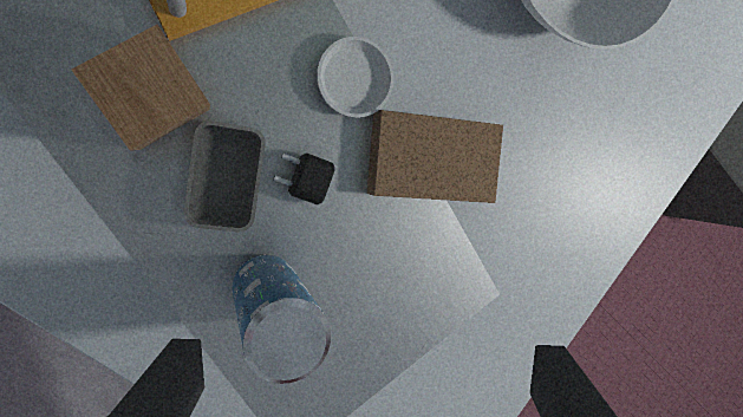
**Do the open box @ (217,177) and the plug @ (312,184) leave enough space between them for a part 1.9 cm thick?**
no

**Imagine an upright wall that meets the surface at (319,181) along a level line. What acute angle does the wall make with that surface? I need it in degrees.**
90°

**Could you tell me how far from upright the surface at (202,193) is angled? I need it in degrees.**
90°

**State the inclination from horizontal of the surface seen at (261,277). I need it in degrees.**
90°

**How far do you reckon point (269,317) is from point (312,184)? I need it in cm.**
13.6 cm

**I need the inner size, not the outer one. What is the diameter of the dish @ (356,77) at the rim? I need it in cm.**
6.1 cm

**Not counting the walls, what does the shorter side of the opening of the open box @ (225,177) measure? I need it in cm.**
4.6 cm

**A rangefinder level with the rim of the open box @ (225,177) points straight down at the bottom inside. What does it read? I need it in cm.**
2.6 cm

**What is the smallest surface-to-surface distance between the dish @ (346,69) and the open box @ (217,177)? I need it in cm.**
6.0 cm

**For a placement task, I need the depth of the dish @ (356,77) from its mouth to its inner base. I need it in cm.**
1.1 cm

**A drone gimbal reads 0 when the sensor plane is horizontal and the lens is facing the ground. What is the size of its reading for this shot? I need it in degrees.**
19°

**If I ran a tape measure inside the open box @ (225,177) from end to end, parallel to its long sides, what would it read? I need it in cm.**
7.5 cm

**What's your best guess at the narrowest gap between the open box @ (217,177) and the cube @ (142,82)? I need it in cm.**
0.7 cm

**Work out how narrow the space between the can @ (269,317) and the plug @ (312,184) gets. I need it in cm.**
5.2 cm

